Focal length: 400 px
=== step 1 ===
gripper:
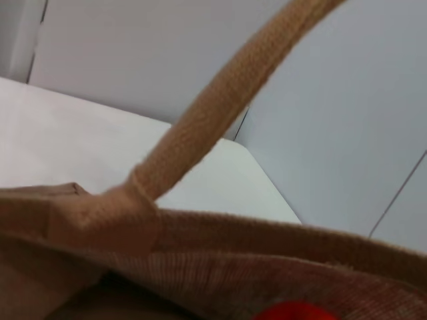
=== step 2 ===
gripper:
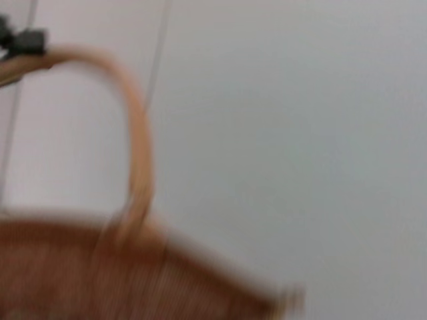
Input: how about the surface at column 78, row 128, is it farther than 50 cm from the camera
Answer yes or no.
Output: Yes.
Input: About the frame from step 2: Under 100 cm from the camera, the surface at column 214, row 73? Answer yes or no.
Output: Yes.
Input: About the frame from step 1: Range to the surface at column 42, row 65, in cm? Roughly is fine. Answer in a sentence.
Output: The surface at column 42, row 65 is at a depth of 67 cm.
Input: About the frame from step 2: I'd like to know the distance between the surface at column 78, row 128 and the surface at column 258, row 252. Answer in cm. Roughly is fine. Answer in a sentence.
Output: Measured point to point, the surface at column 78, row 128 and the surface at column 258, row 252 are 41 cm apart.
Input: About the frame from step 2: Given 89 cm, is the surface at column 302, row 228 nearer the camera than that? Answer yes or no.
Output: Yes.
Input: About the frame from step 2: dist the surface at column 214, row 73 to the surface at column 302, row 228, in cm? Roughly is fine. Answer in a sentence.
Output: The actual distance between the surface at column 214, row 73 and the surface at column 302, row 228 is close to 21 cm.
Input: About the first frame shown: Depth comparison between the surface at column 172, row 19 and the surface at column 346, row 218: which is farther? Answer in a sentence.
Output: Depth comparison of the surface at column 172, row 19 and the surface at column 346, row 218: the farther is the surface at column 172, row 19.
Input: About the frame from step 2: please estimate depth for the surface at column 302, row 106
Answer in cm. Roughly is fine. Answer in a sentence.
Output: Measured from the camera, the surface at column 302, row 106 is 41 cm away.
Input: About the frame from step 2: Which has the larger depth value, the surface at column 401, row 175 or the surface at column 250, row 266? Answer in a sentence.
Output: Measured from the camera, the farther of the surface at column 401, row 175 and the surface at column 250, row 266 is the surface at column 250, row 266.
